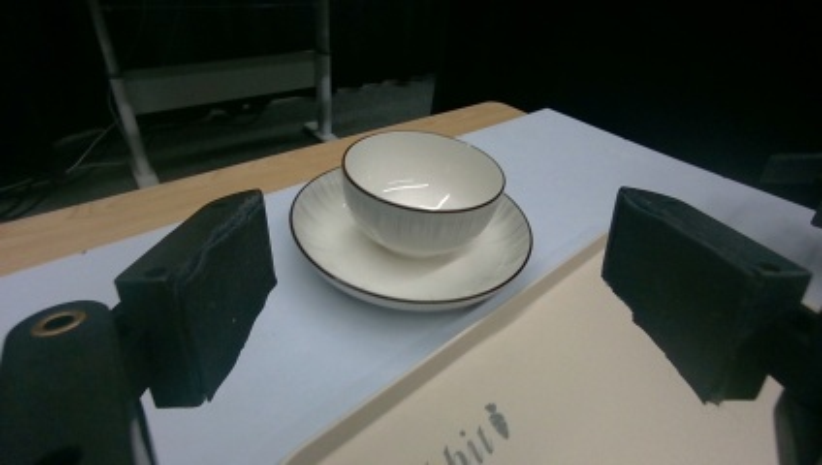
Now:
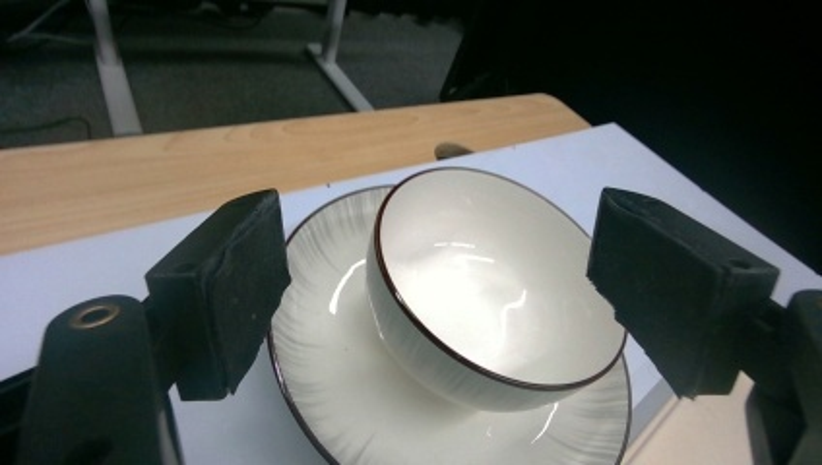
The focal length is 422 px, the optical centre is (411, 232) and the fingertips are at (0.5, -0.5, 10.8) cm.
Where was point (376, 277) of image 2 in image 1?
[351, 191]
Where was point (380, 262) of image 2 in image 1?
[352, 182]
